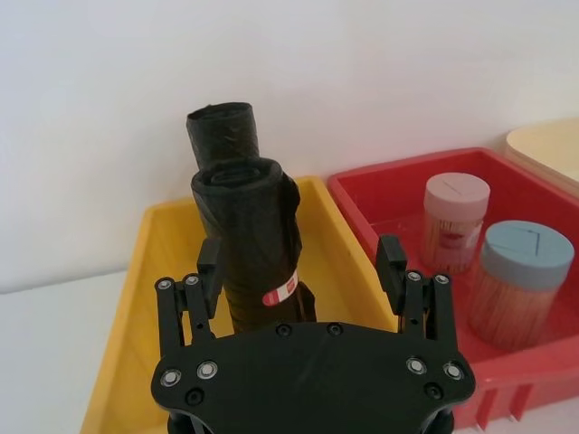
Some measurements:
i need the depth for point (254, 102)
Answer in centimetres. Digits only.
33.7
Estimate the extra distance from the camera to point (85, 210) compared with point (415, 313). Answer in centimetres. Digits only.
24.1
Tell me the distance from the viewpoint to point (293, 43). Answer in centimetres. Digits only.
30.7
Say the depth of point (343, 373). Answer in centimetres. Digits only.
10.2
